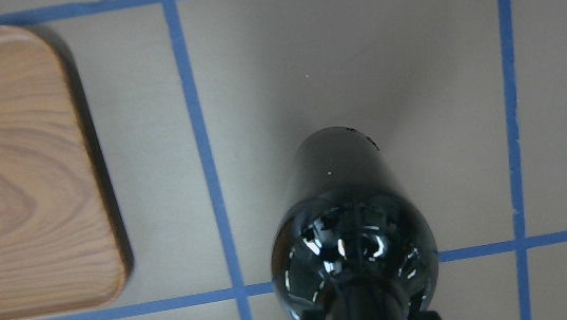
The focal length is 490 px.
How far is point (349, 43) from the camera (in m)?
0.364
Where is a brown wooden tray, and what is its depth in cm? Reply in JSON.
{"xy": [61, 253], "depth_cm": 39.4}
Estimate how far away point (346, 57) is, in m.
0.367
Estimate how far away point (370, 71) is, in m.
0.370
